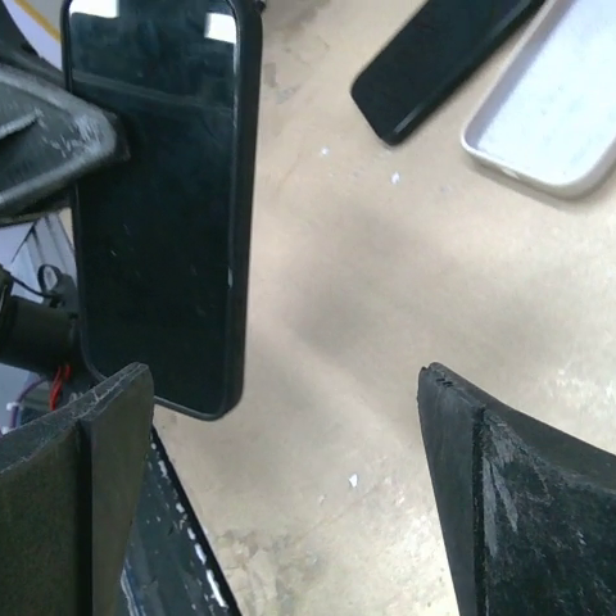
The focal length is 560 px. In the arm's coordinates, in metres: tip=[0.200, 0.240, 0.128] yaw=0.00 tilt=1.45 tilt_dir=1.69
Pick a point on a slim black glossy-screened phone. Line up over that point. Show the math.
Slim black glossy-screened phone: at (162, 57)
Where the gripper would land: (491, 456)
Gap right in the picture: about -0.010 m
Gap up in the picture: about 0.096 m
Picture right, in the arm's axes = (cos(yaw), sin(yaw)) = (cos(0.00), sin(0.00)) = (1.000, 0.000)
Picture up, in the arm's axes = (-sin(yaw), cos(yaw)) = (0.000, 1.000)
Move = gap right * picture right + gap up * picture up = -0.010 * (1.000, 0.000) + 0.096 * (0.000, 1.000) = (-0.010, 0.096) m
Goal = tip + move = (0.200, 0.240) + (-0.010, 0.096) = (0.190, 0.336) m
Distance to move = sqrt((-0.010)^2 + 0.096^2) = 0.097 m
Lined up before the move (within 0.02 m)? 0.097 >= 0.02, so no
